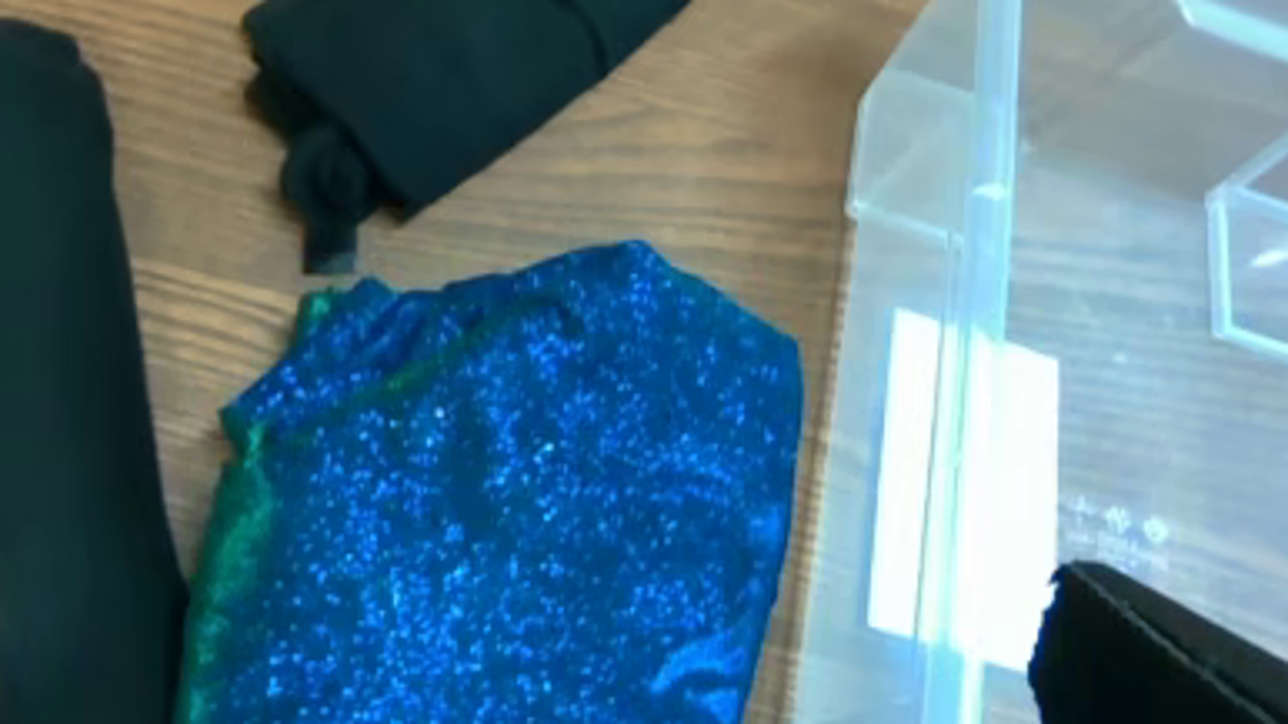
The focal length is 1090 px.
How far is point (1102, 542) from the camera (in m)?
0.415
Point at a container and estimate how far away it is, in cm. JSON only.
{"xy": [1212, 328], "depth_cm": 46.5}
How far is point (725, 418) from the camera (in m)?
0.346
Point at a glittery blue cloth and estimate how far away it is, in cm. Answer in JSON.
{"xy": [485, 592], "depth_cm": 29.6}
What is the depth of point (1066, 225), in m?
0.474
